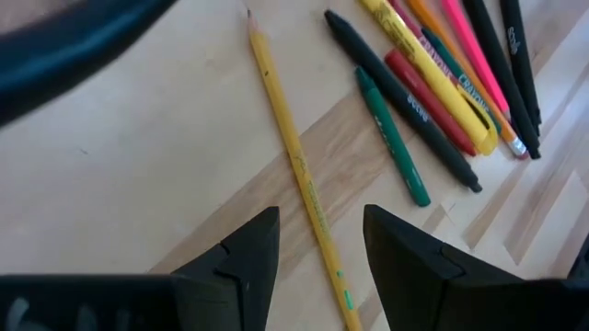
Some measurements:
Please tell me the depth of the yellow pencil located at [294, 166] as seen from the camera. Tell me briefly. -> Depth: 14.3 cm.
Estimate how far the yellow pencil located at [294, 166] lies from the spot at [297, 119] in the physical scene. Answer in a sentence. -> The distance is about 2.3 cm.
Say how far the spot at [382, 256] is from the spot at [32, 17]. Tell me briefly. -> Straight line: 14.5 cm.
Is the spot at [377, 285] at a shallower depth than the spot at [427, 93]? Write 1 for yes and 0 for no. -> 1
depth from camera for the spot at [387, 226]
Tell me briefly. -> Close to 8.6 cm.
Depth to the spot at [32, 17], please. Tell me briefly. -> About 10.5 cm.
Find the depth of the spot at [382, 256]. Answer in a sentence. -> The spot at [382, 256] sits about 8.8 cm away.
